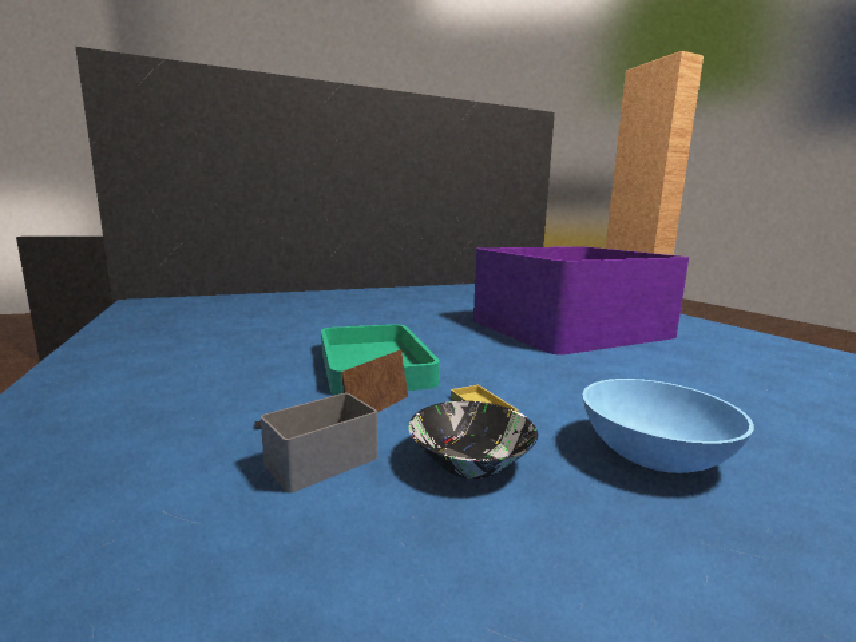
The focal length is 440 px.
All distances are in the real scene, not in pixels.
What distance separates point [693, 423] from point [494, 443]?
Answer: 19.3 cm
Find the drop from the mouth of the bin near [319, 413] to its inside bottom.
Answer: 4.2 cm
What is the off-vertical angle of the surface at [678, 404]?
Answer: 26 deg
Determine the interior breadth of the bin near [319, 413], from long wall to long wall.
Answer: 4.9 cm
